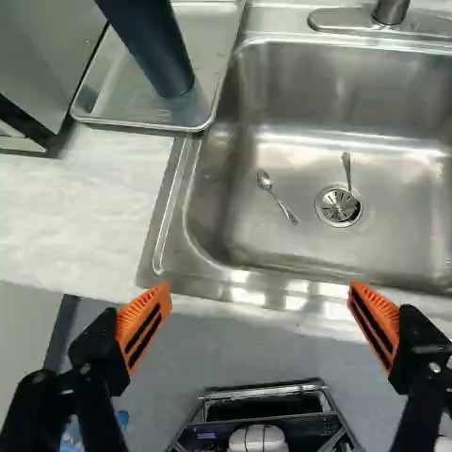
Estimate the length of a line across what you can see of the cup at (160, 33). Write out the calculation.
Physical size ≈ 7.2 cm
Edge pixels: (132, 54), (177, 22)
Size in the image = √((177 - 132)² + (54 - 22)²) = 55 px
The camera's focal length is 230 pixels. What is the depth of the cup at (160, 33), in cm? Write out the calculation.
Depth = focal length × physical size / size in the image = 230 × 7.2 / 55 = 30.1 cm
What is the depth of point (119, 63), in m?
0.403
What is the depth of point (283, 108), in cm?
50.1
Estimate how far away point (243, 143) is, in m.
0.464
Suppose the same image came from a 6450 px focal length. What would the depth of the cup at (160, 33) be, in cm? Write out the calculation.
Depth = focal length × physical size / size in the image = 6450 × 7.2 / 55 = 844.4 cm
